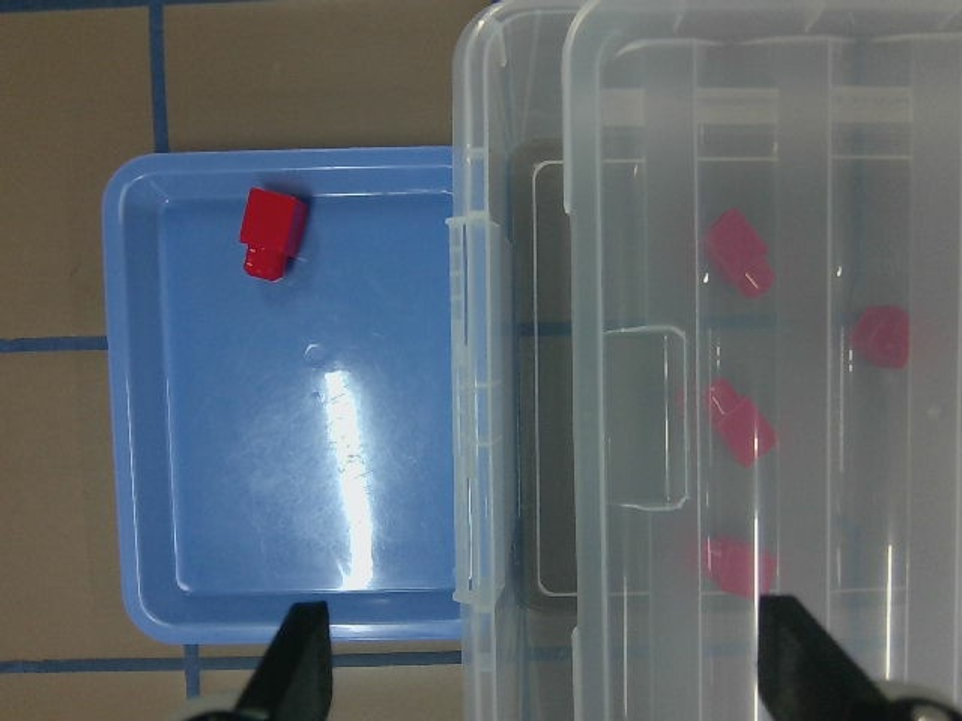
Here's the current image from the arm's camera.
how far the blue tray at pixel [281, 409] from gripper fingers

15 in

